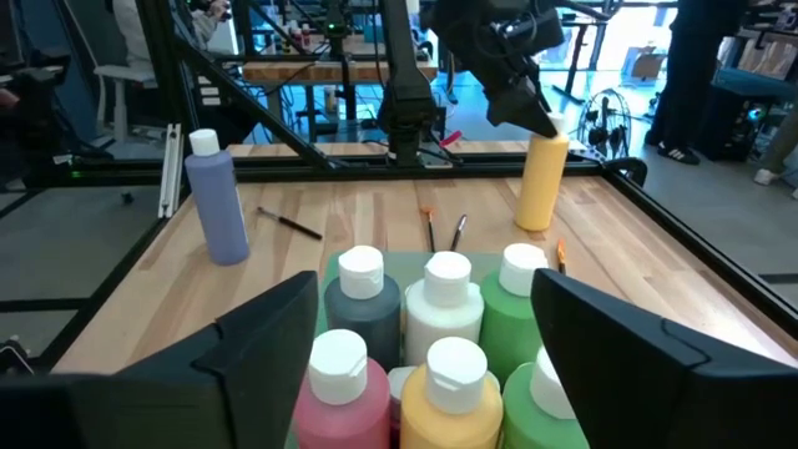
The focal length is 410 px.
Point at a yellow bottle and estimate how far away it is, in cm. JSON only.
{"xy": [546, 155], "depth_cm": 52.2}
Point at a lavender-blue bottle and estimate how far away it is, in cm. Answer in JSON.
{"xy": [208, 164], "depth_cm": 43.6}
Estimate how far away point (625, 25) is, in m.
4.454
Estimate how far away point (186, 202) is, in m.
0.640
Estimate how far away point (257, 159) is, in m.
0.748
